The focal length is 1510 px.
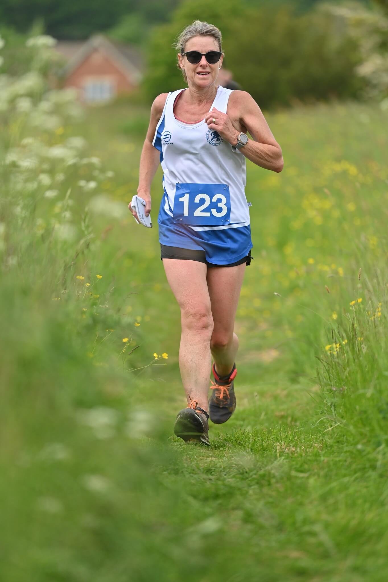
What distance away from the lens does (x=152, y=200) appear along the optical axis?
25.0m

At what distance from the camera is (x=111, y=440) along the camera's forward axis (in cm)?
464

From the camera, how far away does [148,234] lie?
21.1 metres

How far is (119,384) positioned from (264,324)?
9.42 meters

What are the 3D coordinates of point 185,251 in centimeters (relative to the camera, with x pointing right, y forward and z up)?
(-5, 804, 21)

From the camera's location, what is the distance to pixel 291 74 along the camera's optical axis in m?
57.5

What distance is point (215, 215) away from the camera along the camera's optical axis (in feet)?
26.6

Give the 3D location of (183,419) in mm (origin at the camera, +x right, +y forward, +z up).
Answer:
(-53, 7340, -624)

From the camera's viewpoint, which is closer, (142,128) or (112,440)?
(112,440)

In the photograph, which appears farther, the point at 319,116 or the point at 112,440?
the point at 319,116

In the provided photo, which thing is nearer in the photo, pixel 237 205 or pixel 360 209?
pixel 237 205

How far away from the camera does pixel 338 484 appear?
226 inches

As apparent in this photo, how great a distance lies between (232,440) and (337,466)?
60.8 inches

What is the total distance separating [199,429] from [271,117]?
118 feet

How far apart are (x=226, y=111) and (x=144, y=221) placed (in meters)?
0.89

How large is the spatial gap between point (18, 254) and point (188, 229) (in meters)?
1.61

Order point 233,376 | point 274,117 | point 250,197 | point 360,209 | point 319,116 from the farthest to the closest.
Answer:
point 274,117, point 319,116, point 250,197, point 360,209, point 233,376

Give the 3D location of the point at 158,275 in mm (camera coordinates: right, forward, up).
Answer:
(-395, 16703, 175)

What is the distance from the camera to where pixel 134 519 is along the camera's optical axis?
4.76m

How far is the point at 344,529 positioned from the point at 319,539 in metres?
0.10

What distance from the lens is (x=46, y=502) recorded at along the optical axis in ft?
13.6

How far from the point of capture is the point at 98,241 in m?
10.5

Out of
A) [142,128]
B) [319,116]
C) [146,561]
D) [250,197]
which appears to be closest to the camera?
[146,561]
